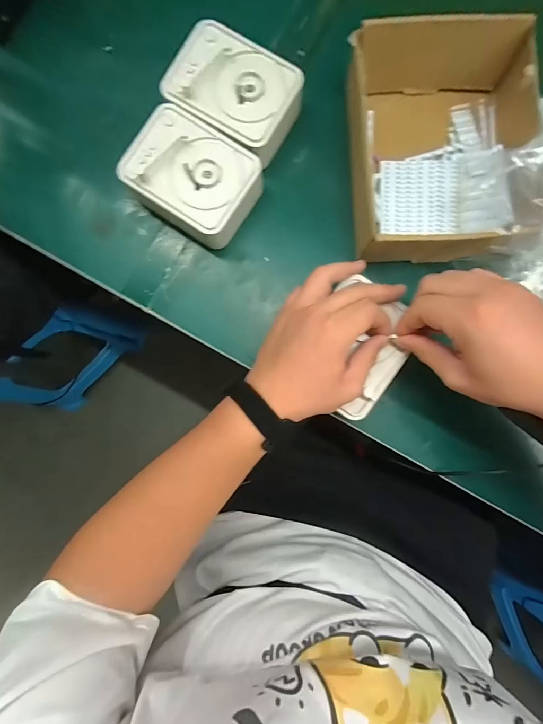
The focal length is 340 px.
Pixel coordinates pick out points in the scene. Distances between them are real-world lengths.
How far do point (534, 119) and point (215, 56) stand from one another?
32.9cm

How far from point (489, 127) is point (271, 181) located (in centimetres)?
25.5

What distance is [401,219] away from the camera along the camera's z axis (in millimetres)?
382

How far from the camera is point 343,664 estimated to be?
247 millimetres

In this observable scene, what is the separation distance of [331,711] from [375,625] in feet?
0.351

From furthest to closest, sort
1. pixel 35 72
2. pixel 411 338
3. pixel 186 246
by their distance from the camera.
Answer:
1. pixel 35 72
2. pixel 186 246
3. pixel 411 338

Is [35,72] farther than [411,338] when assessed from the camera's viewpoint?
Yes

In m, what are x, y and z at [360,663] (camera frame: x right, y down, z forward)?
(0.065, 0.221, 0.249)

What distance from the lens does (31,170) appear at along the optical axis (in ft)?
1.384

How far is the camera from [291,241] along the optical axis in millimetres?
388

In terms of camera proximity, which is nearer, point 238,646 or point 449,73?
point 238,646

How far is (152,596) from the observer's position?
0.309 meters

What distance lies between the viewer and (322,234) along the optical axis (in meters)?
0.391

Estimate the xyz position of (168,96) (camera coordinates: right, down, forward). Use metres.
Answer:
(-0.107, -0.276, 0.352)

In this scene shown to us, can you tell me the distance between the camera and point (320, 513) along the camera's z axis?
0.467m

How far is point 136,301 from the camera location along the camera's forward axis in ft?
1.258

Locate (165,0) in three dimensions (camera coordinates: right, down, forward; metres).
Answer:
(-0.126, -0.428, 0.401)

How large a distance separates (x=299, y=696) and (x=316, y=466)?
0.917ft

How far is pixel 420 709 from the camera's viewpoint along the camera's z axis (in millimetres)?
221

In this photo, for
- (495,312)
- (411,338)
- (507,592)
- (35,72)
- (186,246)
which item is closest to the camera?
(495,312)

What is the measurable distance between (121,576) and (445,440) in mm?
351

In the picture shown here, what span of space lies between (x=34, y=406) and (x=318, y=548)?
0.957 metres

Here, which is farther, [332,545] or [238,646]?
[332,545]
